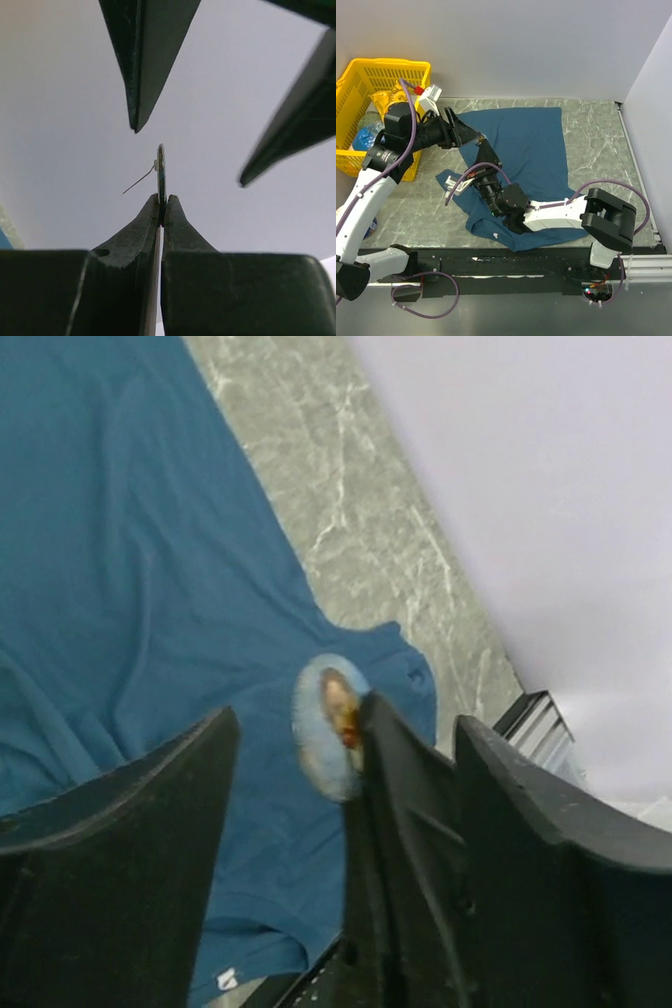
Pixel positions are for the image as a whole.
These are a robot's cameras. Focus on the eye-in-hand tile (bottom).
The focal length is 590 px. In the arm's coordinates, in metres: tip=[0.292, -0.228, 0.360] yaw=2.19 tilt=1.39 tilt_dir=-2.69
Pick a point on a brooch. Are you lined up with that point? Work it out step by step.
Brooch: at (328, 728)
Going straight down, the gripper lands at: (19, 842)
Error right in the image ≈ 0.011 m
Error up in the image ≈ 0.005 m
Image right, in the arm's axes = (cos(yaw), sin(yaw)) = (cos(2.19), sin(2.19)) = (-0.580, 0.814)
Image up, in the arm's axes = (-sin(yaw), cos(yaw)) = (-0.814, -0.580)
Move = error right * image right + error up * image up = 0.011 * (-0.580, 0.814) + 0.005 * (-0.814, -0.580) = (-0.010, 0.006) m
Goal = tip + move = (0.292, -0.228) + (-0.010, 0.006) = (0.282, -0.222) m
Length of the move = sqrt((-0.010)^2 + 0.006^2) = 0.012 m
Lined up (within 0.02 m)? 0.012 < 0.02, so yes
